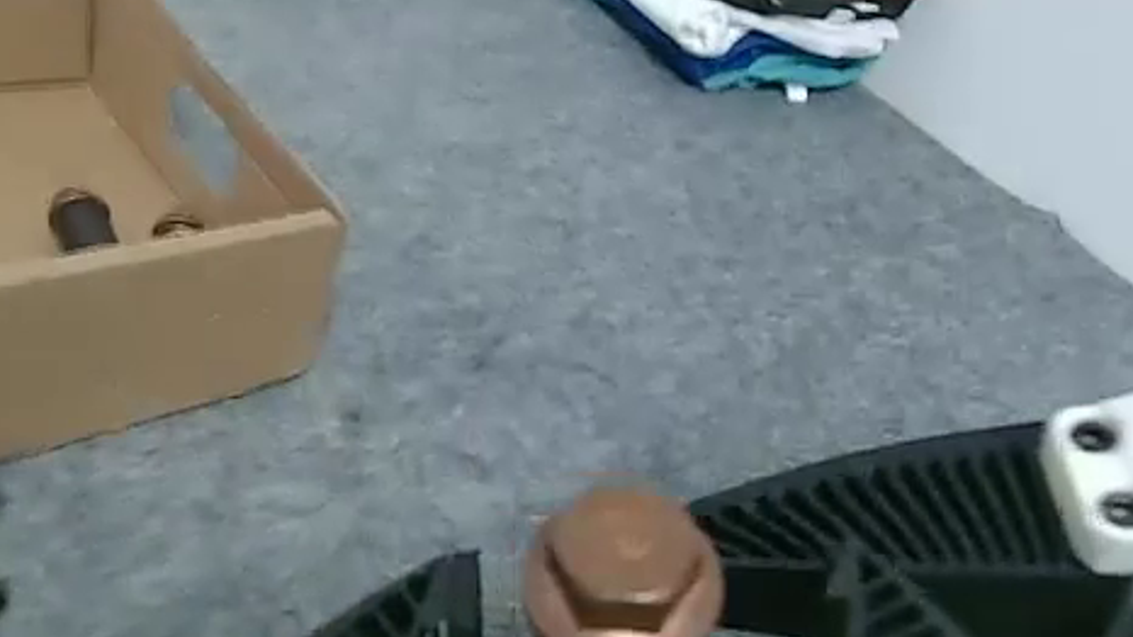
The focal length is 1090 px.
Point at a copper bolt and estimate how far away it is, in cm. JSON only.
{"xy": [621, 567], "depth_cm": 11.2}
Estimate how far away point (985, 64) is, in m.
0.683
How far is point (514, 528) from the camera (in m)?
0.357
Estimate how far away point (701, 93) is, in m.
0.643
